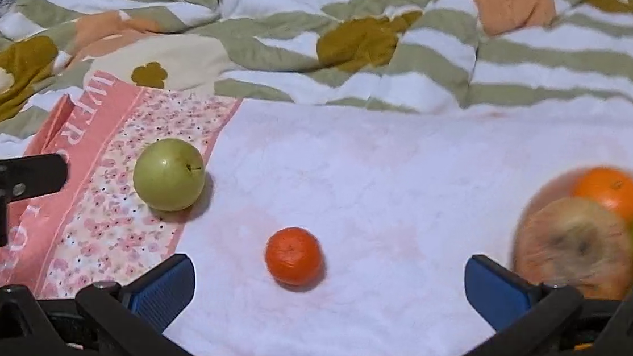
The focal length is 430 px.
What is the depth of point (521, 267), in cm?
21.7
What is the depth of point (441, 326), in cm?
24.1
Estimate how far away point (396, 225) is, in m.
0.29
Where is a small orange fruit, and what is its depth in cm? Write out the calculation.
Pixel: (294, 261)
Edge pixels: (294, 227), (294, 285)
Size in pixels = 285 - 227 = 58 px
Actual size ≈ 3.7 cm
Distance from the camera = focal length * actual size / size in pixels = 430 * 3.7 / 58 = 27.4 cm
